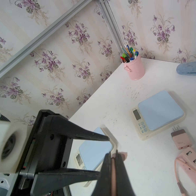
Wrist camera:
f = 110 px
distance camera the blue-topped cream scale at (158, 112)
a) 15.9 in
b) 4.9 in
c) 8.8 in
a) 15.9 in
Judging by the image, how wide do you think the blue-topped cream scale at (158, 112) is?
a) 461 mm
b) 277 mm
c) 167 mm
c) 167 mm
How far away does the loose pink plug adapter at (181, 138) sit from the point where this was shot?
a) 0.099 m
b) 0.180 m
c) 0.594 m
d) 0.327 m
d) 0.327 m
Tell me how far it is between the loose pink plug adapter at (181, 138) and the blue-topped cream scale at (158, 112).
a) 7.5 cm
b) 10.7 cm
b) 10.7 cm
